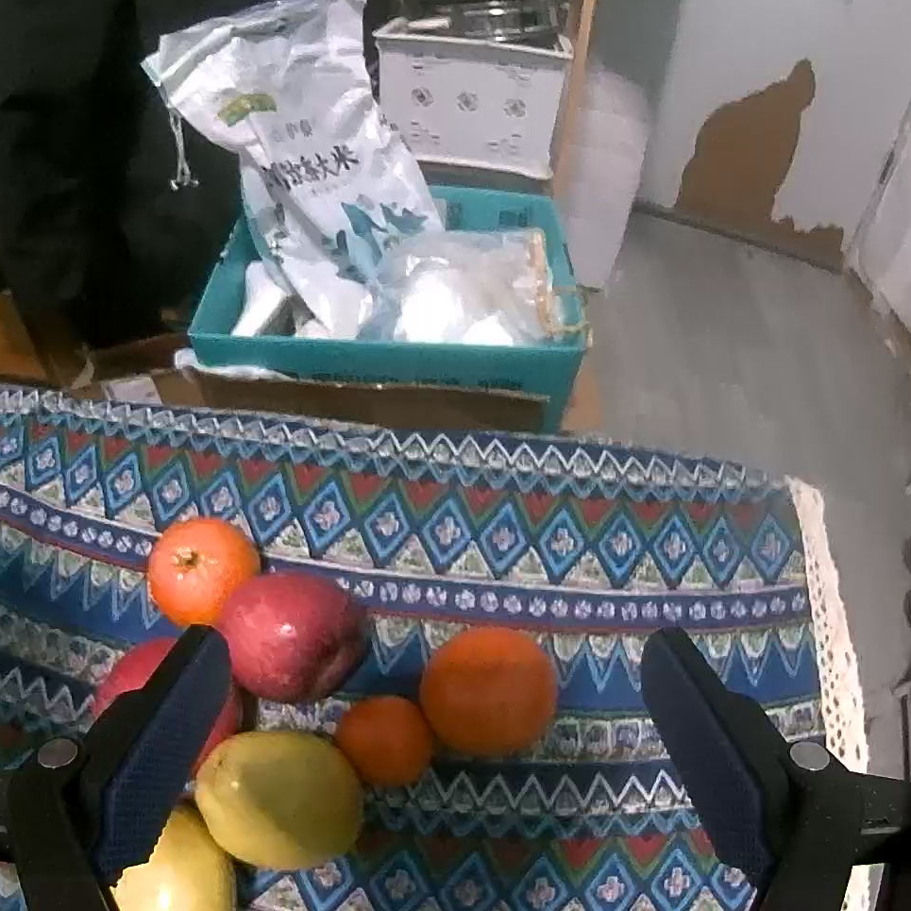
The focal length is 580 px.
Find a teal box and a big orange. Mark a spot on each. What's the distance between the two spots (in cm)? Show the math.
Teal box: pixel (548, 366), depth ≈ 49.1 cm
Big orange: pixel (491, 686), depth ≈ 25.7 cm
Difference across the image ≈ 20.6 cm
Depth difference = 49.1 - 25.7 = 23.4 cm
Straight-line distance = √(difference across the image² + depth difference²) = √(20.6² + 23.4²) = 31.2 cm
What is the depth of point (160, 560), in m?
0.282
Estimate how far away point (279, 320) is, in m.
0.546
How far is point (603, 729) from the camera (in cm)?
29.3
